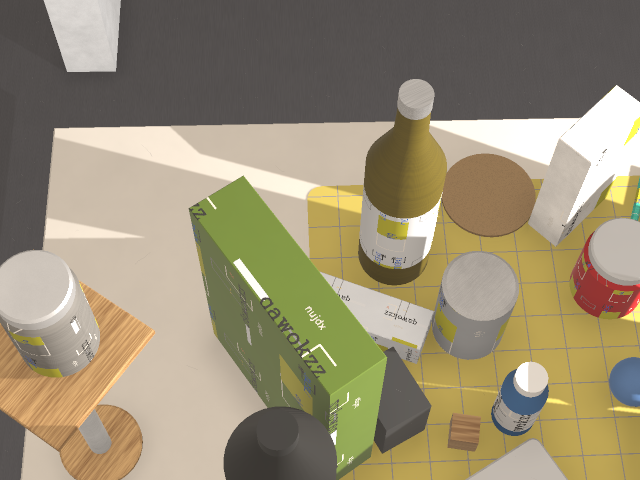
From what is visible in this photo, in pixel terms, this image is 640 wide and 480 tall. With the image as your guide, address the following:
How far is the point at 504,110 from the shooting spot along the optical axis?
2.401 m

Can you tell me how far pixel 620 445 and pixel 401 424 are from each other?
233mm

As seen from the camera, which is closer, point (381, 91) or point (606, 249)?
point (606, 249)

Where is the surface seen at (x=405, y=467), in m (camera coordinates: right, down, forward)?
(0.084, 0.223, 1.104)

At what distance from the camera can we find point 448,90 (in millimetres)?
2424

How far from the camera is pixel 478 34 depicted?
2.493 meters

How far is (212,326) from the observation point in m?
1.172

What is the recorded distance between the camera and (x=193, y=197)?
1242mm

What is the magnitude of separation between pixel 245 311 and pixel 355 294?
21.3cm

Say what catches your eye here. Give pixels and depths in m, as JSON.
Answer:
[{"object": "jar", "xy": [47, 314], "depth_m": 0.770}, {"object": "box", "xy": [585, 165], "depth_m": 1.070}]

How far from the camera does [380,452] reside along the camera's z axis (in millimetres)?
1111

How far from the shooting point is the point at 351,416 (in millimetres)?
939

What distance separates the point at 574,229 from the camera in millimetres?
1226

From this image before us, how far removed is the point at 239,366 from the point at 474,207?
0.314 m

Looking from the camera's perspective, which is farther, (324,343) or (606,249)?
(606,249)

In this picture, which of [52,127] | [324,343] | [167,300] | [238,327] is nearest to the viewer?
[324,343]

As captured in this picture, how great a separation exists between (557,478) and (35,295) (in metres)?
0.562

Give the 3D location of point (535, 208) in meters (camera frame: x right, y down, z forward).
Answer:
(0.229, -0.033, 1.193)
